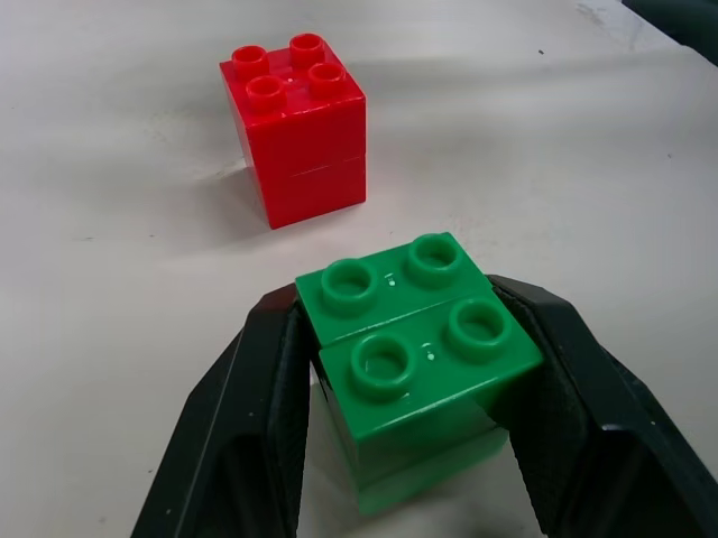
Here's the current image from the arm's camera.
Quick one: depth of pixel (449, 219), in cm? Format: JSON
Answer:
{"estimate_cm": 13.3}
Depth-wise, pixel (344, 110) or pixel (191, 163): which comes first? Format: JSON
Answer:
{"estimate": "pixel (344, 110)"}
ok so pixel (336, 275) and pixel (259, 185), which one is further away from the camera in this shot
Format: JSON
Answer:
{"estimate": "pixel (259, 185)"}
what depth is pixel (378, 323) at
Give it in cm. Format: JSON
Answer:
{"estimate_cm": 7.6}
